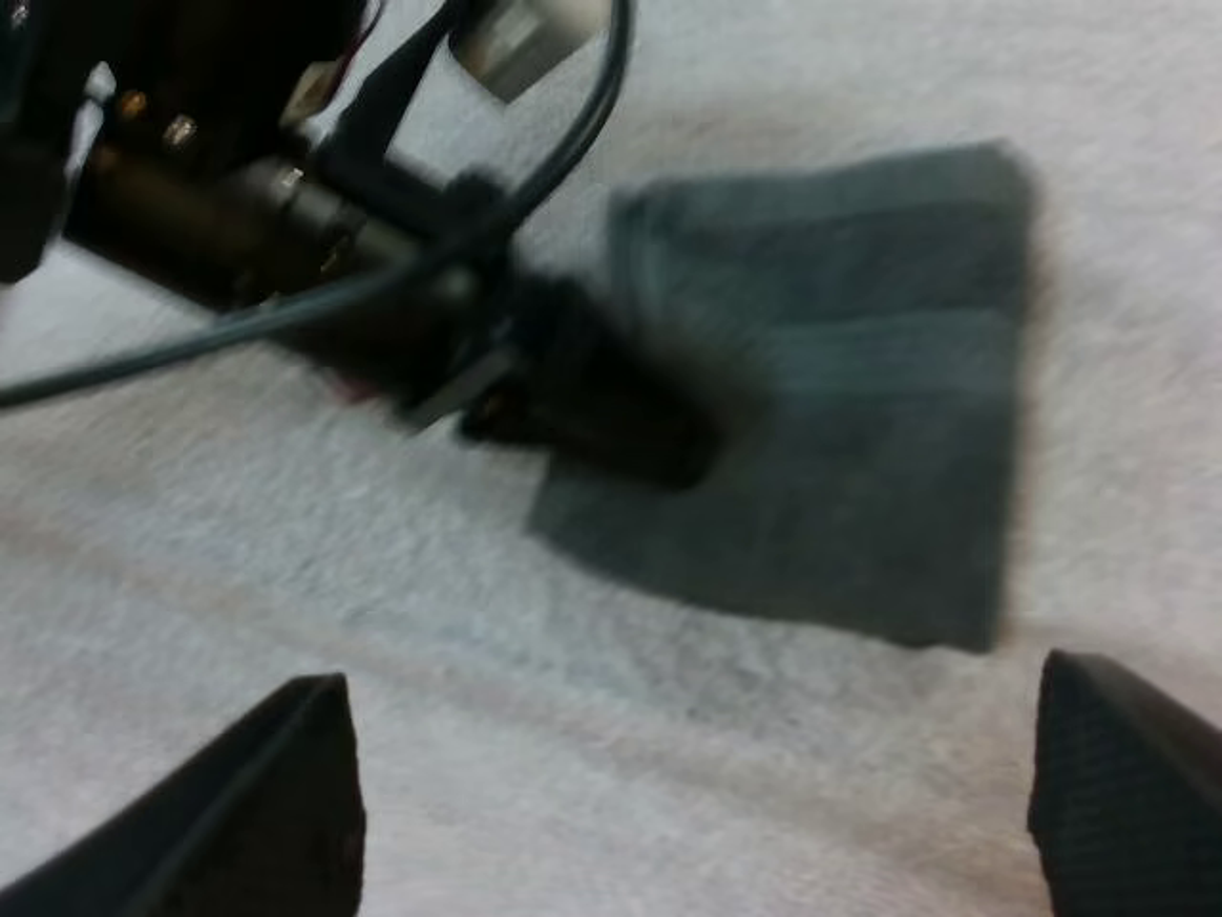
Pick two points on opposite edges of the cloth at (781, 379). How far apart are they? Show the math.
Actual size ≈ 15.2 cm
Edges: (762, 616), (799, 177)
Apparent size = √((799 − 762)² + (616 − 177)²) = 441 px
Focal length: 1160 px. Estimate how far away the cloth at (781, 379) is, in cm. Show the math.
Depth = focal length × actual size ÷ apparent size = 1160 × 15.2 ÷ 441 = 40.0 cm
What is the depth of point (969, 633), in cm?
34.2
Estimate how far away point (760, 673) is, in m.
0.360
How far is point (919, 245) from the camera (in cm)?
37.7
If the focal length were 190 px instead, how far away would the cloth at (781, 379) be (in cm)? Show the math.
Depth = focal length × actual size ÷ apparent size = 190 × 15.2 ÷ 441 = 6.5 cm
